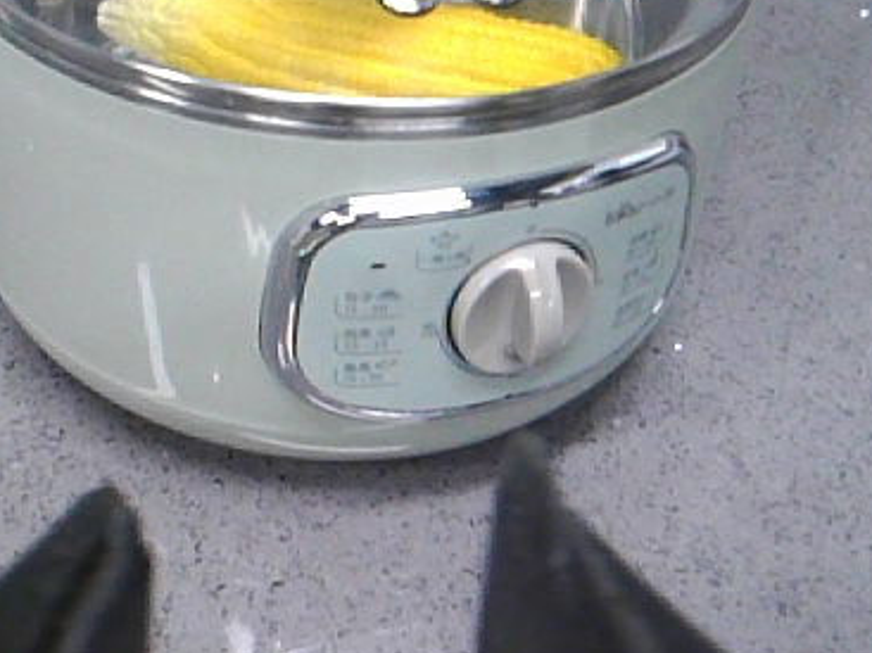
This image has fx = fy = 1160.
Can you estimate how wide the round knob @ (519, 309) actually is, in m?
Approximately 0.038m.
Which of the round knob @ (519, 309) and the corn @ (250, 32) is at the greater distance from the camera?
The corn.
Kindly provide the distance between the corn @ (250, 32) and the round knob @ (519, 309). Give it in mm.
Approximately 147mm.
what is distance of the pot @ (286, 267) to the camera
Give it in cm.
Approximately 27.8cm.
